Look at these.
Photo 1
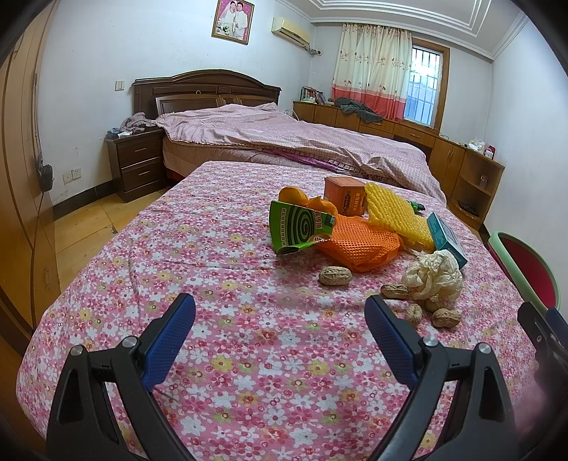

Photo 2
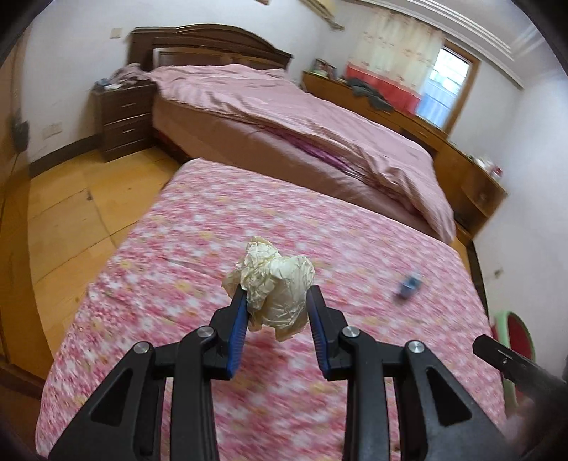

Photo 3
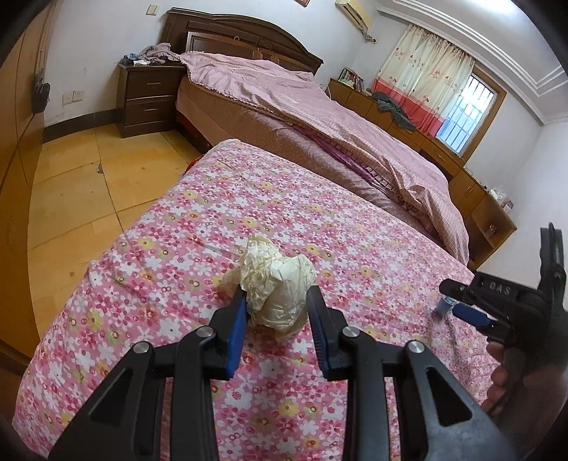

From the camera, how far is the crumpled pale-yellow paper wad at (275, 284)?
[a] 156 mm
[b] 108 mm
[b] 108 mm
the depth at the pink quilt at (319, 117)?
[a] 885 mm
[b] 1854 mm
[a] 885 mm
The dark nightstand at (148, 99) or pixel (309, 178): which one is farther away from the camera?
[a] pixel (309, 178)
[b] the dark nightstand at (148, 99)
[b] the dark nightstand at (148, 99)
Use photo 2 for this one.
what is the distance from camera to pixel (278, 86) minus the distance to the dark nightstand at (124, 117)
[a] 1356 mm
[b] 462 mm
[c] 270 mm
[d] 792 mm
[d] 792 mm
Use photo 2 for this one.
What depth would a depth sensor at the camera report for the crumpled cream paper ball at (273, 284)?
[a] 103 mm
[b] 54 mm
[a] 103 mm
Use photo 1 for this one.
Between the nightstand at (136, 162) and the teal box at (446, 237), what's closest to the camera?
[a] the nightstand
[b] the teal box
[b] the teal box
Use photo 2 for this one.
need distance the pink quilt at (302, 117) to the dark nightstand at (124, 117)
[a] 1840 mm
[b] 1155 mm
[b] 1155 mm
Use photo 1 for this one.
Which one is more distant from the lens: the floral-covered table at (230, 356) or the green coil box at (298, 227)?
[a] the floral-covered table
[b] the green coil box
[b] the green coil box
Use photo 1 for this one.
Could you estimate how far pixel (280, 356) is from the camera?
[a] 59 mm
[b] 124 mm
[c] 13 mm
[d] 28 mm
[b] 124 mm
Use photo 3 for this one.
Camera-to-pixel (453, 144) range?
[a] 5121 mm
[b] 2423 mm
[b] 2423 mm
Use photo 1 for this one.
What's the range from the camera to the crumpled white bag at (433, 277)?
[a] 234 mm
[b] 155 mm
[b] 155 mm
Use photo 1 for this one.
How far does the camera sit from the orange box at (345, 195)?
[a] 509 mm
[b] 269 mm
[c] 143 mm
[b] 269 mm
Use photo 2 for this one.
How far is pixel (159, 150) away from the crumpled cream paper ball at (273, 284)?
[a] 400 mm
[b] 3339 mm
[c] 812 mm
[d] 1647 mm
[d] 1647 mm
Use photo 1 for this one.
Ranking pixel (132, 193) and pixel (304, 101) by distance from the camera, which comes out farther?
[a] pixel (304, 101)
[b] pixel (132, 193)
[a] pixel (304, 101)
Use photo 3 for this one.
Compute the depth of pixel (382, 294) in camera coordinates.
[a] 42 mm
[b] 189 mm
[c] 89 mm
[b] 189 mm
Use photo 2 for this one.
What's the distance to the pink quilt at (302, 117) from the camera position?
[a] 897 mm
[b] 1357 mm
[a] 897 mm
